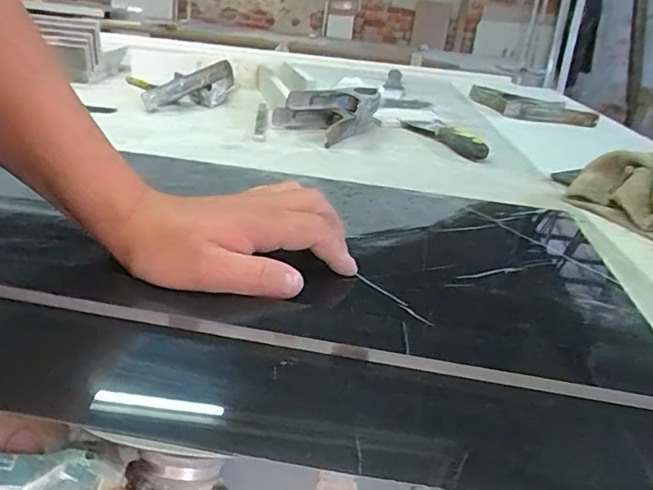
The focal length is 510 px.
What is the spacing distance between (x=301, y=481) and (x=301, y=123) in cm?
76.5

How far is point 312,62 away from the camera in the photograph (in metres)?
1.308

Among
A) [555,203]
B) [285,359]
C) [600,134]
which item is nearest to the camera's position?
[285,359]

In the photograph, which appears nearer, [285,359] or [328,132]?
[285,359]

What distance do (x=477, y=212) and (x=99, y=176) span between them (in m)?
0.336

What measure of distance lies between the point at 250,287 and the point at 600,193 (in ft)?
1.396

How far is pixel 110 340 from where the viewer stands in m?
0.303

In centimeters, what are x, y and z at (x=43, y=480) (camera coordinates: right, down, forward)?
(-11.9, 9.9, 21.5)

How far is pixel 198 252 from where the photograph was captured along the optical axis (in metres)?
0.301

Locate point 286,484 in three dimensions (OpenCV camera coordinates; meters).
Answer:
(-0.086, 0.512, 1.097)

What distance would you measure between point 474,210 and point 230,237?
0.269 m

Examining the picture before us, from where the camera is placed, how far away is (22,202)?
418 mm

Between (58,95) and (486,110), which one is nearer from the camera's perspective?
(58,95)

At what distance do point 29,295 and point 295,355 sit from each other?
15.9 cm

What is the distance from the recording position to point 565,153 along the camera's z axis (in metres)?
0.907

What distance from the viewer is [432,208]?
0.489 m

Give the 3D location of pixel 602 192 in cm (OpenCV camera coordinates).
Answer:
(29.5, -5.6, 54.9)

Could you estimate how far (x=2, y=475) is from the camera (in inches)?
8.43

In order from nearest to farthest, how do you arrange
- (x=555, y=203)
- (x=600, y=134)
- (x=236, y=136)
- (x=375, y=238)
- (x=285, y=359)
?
(x=285, y=359)
(x=375, y=238)
(x=555, y=203)
(x=236, y=136)
(x=600, y=134)

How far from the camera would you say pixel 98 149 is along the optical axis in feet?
1.032

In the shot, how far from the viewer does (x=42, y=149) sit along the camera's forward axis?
11.49 inches

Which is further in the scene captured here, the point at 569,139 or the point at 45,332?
the point at 569,139

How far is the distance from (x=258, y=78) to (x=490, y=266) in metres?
0.700
